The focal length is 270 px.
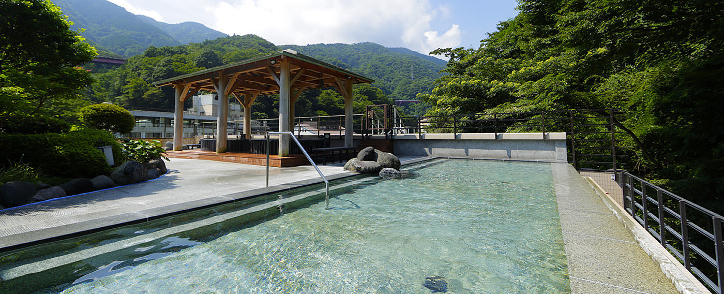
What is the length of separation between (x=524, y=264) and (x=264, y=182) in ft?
14.6

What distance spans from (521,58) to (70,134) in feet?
71.6

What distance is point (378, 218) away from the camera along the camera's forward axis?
3227 mm

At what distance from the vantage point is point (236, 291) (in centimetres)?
174

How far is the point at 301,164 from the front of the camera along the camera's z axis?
340 inches

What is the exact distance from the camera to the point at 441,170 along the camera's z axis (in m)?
7.68

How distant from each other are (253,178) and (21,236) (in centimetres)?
347

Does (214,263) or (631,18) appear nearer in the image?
(214,263)

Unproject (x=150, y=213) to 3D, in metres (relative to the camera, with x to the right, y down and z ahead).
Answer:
(-2.34, 0.73, 3.01)

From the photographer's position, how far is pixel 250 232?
2.79 metres

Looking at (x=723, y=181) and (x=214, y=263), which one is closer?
(x=214, y=263)

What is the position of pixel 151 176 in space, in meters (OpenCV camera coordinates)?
(-4.40, 0.61, 5.70)

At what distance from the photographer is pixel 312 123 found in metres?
16.2

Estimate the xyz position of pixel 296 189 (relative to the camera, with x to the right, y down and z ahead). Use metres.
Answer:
(-1.12, 0.72, 4.68)

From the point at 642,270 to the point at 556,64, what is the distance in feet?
45.8

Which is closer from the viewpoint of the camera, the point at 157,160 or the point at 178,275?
the point at 178,275

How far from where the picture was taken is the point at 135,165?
17.4 ft

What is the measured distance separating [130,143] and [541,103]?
15.3 metres

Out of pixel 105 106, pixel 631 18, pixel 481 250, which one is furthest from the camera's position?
pixel 105 106

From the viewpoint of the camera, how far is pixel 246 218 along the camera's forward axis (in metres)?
3.23

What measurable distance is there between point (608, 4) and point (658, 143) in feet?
14.4

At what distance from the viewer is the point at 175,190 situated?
179 inches

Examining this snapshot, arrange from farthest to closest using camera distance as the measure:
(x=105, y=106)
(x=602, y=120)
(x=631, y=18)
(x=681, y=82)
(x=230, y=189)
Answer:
(x=602, y=120), (x=105, y=106), (x=631, y=18), (x=681, y=82), (x=230, y=189)
